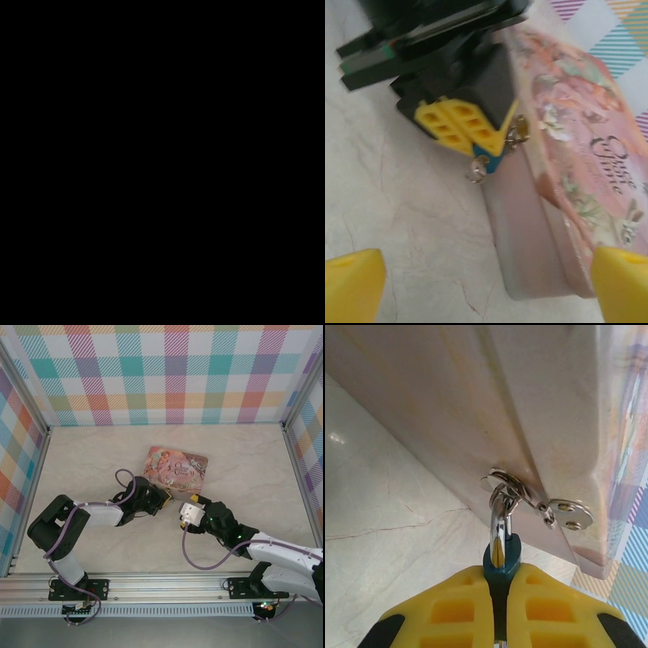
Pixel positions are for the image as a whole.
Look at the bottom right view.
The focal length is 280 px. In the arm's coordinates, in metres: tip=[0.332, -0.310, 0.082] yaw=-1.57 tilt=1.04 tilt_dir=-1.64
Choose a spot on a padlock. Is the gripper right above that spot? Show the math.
Padlock: pixel (501, 563)
Going straight down, the gripper lands at: (377, 525)
Offset right in the picture ≈ -0.004 m
Offset up in the picture ≈ 0.014 m (measured in the arm's xy plane; from this camera angle, the point appears below the landing spot)
Picture right, in the arm's axes = (cos(yaw), sin(yaw)) = (cos(-1.57), sin(-1.57)) = (0.001, -1.000)
Picture up, in the arm's axes = (-sin(yaw), cos(yaw)) = (1.000, 0.001)
Move = offset right * picture right + offset up * picture up = -0.004 * (0.001, -1.000) + 0.014 * (1.000, 0.001) = (0.014, 0.004) m
New position = tip + move = (0.332, -0.310) + (0.014, 0.004) = (0.346, -0.306) m
Distance to move = sqrt(0.014^2 + 0.004^2) = 0.015 m
Lined up (within 0.02 m)? 0.015 < 0.02, so yes
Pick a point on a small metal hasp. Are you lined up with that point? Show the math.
Small metal hasp: pixel (519, 492)
Going straight down, the gripper lands at: (377, 525)
Offset right in the picture ≈ 0.009 m
Offset up in the picture ≈ 0.031 m
Picture right, in the arm's axes = (cos(yaw), sin(yaw)) = (cos(-1.57), sin(-1.57)) = (0.001, -1.000)
Picture up, in the arm's axes = (-sin(yaw), cos(yaw)) = (1.000, 0.001)
Move = offset right * picture right + offset up * picture up = 0.009 * (0.001, -1.000) + 0.031 * (1.000, 0.001) = (0.031, -0.009) m
New position = tip + move = (0.332, -0.310) + (0.031, -0.009) = (0.363, -0.319) m
Distance to move = sqrt(0.031^2 + (-0.009)^2) = 0.032 m
Lined up (within 0.02 m)? 0.032 >= 0.02, so no
